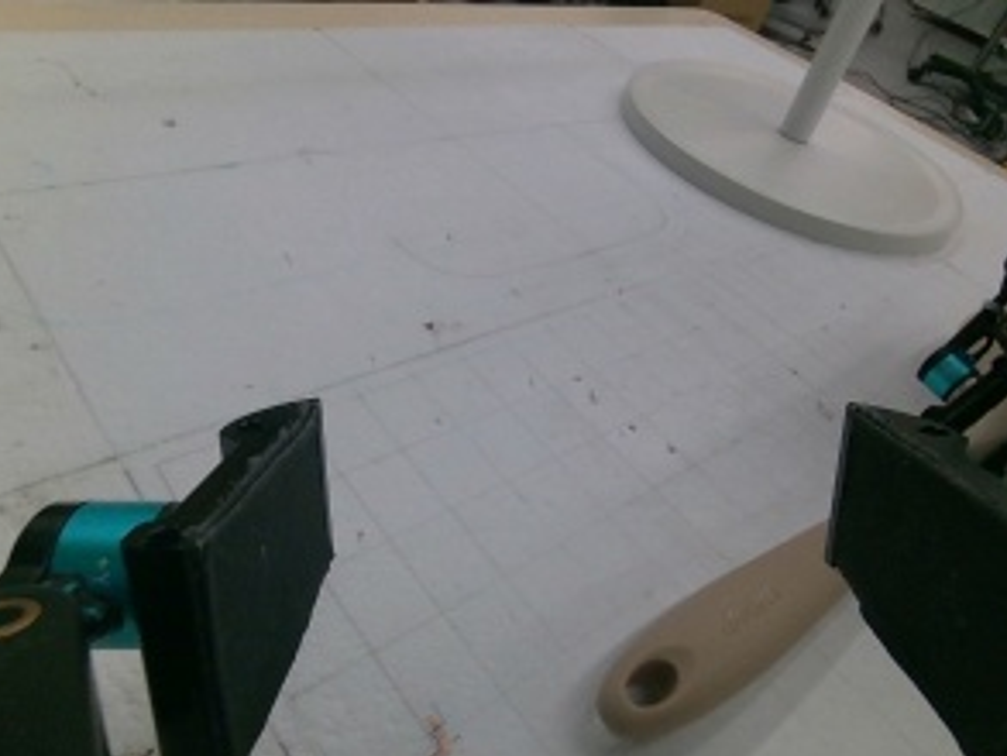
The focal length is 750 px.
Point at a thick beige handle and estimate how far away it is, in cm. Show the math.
Location: (730, 630)
Edge pixels: (694, 593), (751, 679)
Span in the image = sqrt((751 - 694)^2 + (679 - 593)^2) = 103 px
Actual span: about 2.3 cm
Depth = focal length * actual span / span in the image = 750 * 2.3 / 103 = 16.7 cm
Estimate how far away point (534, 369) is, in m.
0.251
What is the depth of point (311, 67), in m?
0.378
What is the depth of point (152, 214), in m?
0.262
